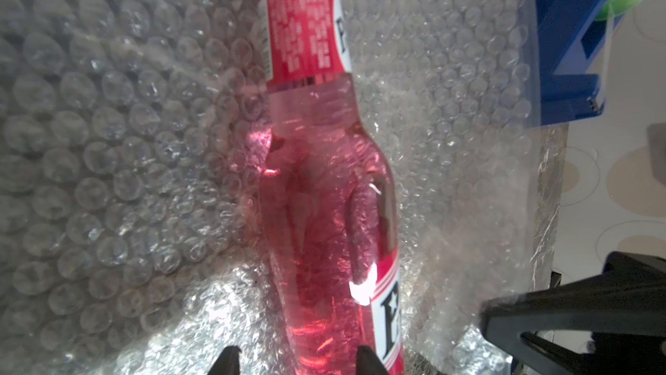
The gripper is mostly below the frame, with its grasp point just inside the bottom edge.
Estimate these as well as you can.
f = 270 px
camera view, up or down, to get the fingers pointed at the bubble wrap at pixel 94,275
up
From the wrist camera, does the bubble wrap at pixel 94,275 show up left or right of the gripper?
left
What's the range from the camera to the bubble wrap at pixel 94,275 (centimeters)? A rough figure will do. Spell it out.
nine centimetres
